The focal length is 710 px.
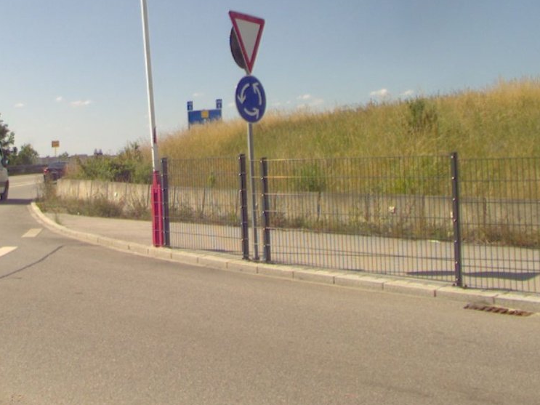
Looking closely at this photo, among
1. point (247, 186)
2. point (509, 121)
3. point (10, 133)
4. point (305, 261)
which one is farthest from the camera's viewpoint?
point (10, 133)

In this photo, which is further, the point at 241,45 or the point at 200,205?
the point at 200,205

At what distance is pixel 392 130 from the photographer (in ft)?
63.0

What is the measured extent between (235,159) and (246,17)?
12.8 metres

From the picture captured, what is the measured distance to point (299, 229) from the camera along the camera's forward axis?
46.9ft

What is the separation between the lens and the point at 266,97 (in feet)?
30.6

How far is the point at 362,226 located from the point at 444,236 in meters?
1.53

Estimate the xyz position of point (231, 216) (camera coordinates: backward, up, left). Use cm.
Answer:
(-1545, -29, 85)

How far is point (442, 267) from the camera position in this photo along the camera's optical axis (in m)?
9.76

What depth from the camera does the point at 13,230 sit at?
13.5 m

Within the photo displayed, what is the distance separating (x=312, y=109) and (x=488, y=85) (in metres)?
5.61

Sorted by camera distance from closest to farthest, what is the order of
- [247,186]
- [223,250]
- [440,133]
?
[223,250], [247,186], [440,133]

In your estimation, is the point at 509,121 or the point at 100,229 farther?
the point at 509,121

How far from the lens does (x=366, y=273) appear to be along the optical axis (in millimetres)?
9138

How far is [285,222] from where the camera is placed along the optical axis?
14635 mm

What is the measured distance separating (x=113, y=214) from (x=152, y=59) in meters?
7.09

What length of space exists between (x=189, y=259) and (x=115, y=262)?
1011 millimetres

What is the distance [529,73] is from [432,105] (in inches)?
112

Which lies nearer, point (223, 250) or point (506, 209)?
point (223, 250)

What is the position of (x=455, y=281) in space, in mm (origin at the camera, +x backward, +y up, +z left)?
(-8673, -819, -1966)

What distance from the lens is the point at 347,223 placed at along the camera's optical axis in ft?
46.6

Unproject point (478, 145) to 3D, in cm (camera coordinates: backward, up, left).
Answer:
(-1839, 134, -476)

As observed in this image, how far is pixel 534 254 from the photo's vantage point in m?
11.5
